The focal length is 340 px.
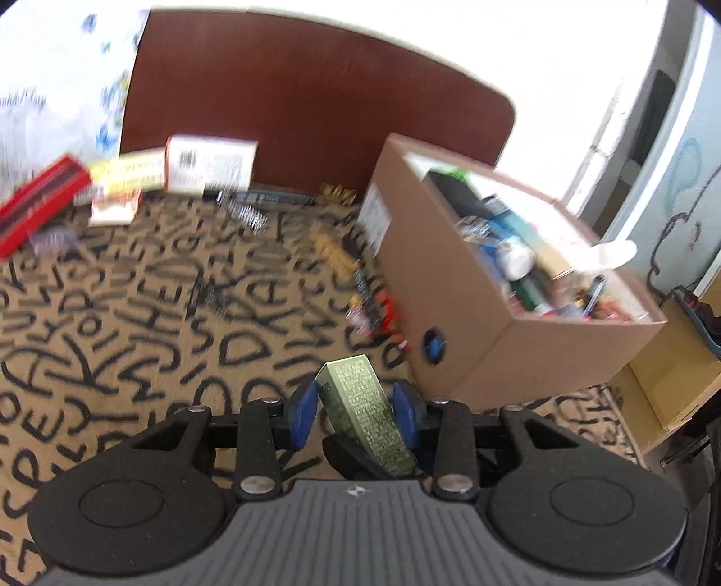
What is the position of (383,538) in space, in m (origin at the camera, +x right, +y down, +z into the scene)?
(0.005, 0.039, 0.046)

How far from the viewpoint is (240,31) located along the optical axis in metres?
0.253

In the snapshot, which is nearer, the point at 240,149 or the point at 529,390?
the point at 529,390

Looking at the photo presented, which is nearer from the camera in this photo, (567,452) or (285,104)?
(567,452)

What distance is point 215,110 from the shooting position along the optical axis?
31.1 cm

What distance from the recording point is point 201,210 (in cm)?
32.3

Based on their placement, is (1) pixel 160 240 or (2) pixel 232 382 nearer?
(2) pixel 232 382

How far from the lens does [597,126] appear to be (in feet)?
1.297

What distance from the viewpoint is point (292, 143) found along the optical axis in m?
0.354

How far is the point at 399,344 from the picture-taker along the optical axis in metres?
0.259

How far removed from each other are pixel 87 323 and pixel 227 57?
301 mm

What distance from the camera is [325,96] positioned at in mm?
322

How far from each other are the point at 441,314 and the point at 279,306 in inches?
4.96

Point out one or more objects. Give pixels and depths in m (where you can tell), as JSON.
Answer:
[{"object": "white carton", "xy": [210, 165], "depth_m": 0.338}, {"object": "red case", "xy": [36, 203]}, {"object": "slim gold-green box", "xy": [361, 406], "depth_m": 0.127}, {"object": "yellow packet", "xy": [129, 174], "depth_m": 0.281}, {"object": "brown cardboard box", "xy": [509, 289]}, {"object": "dark red board", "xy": [307, 108], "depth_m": 0.329}]

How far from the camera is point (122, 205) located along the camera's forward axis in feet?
0.922

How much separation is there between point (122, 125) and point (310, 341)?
0.356 meters

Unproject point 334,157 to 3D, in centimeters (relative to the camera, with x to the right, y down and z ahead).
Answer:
(-2.5, -17.8, 37.3)

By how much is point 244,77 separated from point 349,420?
1.183 ft
